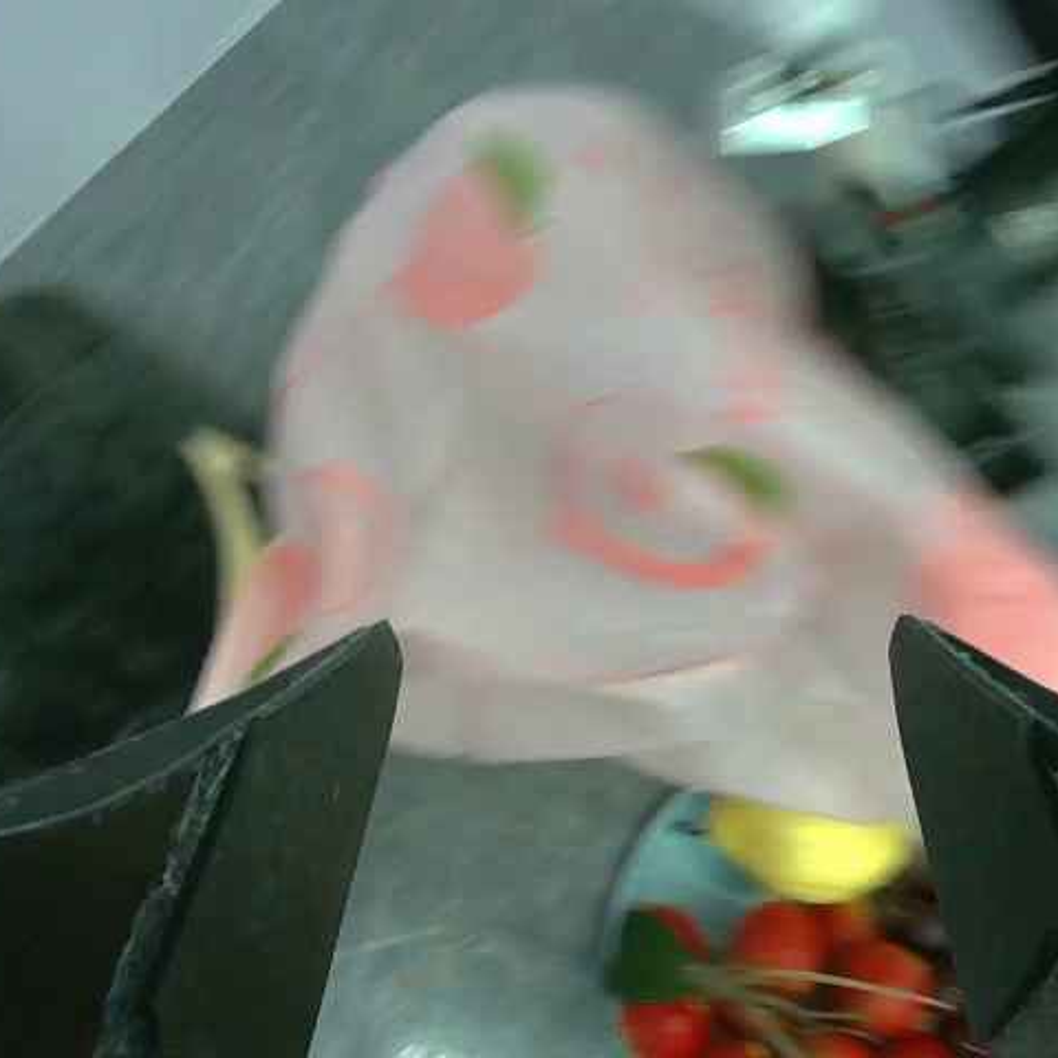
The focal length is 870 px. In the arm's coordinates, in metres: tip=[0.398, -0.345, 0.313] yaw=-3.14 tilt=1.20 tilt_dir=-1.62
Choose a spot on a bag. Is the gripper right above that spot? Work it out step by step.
Bag: at (596, 441)
Going straight down, the gripper lands at: (582, 741)
Error right in the image: about -0.001 m
Error up in the image: about 0.095 m
Image right, in the arm's axes = (cos(yaw), sin(yaw)) = (cos(-3.14), sin(-3.14)) = (-1.000, -0.002)
Image up, in the arm's axes = (-sin(yaw), cos(yaw)) = (0.002, -1.000)
Move = error right * image right + error up * image up = -0.001 * (-1.000, -0.002) + 0.095 * (0.002, -1.000) = (0.001, -0.095) m
Goal = tip + move = (0.398, -0.345) + (0.001, -0.095) = (0.399, -0.440) m
Distance to move = sqrt(0.001^2 + (-0.095)^2) = 0.095 m
Lined up (within 0.02 m)? 0.095 >= 0.02, so no
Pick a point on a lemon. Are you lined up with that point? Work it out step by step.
Lemon: at (805, 849)
Going straight down, the gripper lands at: (582, 741)
Error right in the image: about 0.101 m
Error up in the image: about -0.042 m
Image right, in the arm's axes = (cos(yaw), sin(yaw)) = (cos(-3.14), sin(-3.14)) = (-1.000, -0.002)
Image up, in the arm's axes = (-sin(yaw), cos(yaw)) = (0.002, -1.000)
Move = error right * image right + error up * image up = 0.101 * (-1.000, -0.002) + (-0.042) * (0.002, -1.000) = (-0.101, 0.042) m
Goal = tip + move = (0.398, -0.345) + (-0.101, 0.042) = (0.297, -0.303) m
Distance to move = sqrt((-0.101)^2 + 0.042^2) = 0.109 m
Lined up (within 0.02 m)? 0.109 >= 0.02, so no
